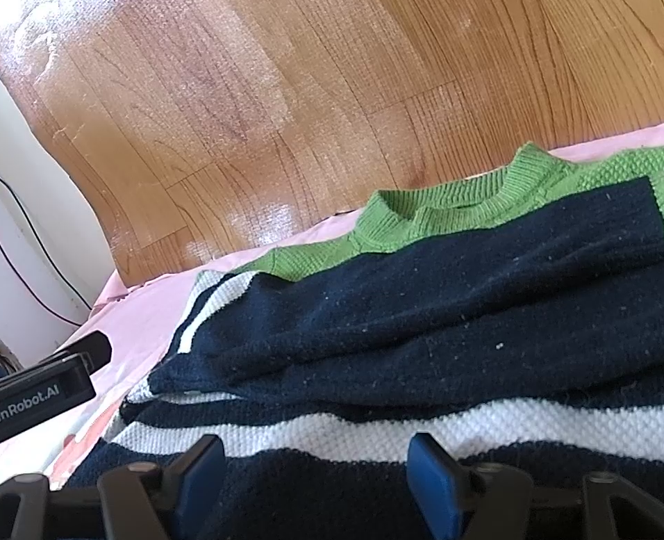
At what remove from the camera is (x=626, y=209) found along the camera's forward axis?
169 mm

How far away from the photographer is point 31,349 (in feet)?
2.044

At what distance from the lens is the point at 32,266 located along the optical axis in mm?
647

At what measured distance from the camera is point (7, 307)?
0.605 metres

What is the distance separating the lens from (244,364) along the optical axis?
0.596ft

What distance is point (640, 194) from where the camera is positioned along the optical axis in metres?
0.173
